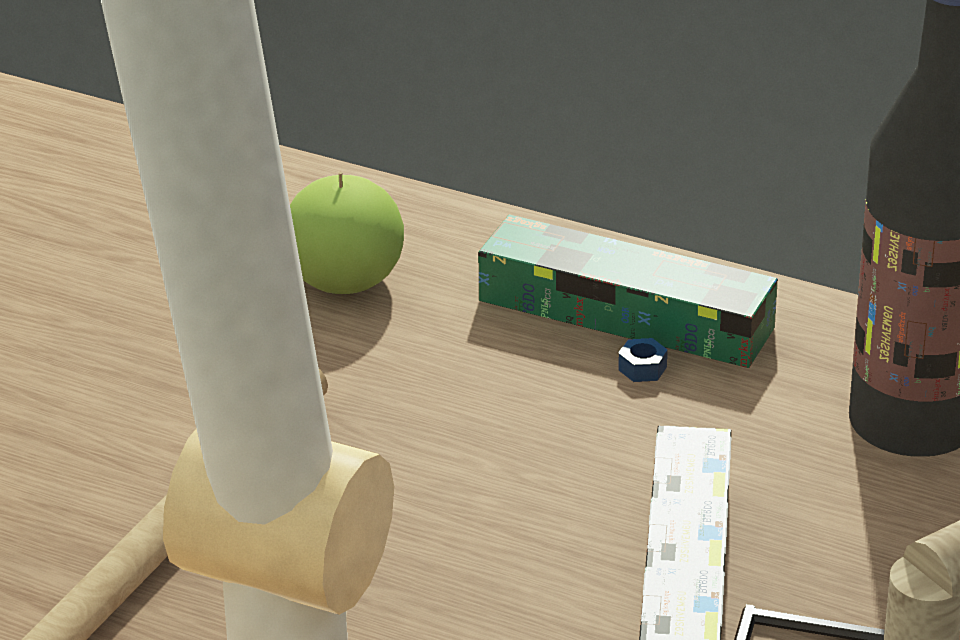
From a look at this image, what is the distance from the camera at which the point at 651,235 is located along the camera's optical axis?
355.0 cm

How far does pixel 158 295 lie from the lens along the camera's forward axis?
5.942 feet

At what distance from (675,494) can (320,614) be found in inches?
11.64

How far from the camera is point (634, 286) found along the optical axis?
1747mm

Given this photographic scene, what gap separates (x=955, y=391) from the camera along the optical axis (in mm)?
1647

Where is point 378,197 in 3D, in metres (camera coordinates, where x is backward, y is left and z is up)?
(-1.783, 0.063, 0.076)

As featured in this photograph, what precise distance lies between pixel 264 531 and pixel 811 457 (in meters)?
0.467

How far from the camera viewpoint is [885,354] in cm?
163.8

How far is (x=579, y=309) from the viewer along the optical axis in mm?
1771

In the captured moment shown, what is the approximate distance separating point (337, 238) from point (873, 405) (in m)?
0.345

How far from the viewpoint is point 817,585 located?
157.6 centimetres

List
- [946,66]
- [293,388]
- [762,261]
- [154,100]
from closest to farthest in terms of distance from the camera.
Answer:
[154,100] < [293,388] < [946,66] < [762,261]

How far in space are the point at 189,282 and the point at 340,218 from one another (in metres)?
0.568

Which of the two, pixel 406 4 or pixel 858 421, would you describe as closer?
pixel 858 421

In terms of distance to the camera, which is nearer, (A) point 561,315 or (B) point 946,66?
(B) point 946,66

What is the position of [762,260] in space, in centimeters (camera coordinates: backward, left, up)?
(-350.2, -34.4, 7.2)

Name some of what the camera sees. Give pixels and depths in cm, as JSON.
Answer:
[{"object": "box", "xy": [628, 290], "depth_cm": 174.7}]

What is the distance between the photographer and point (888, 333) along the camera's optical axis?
5.345 ft
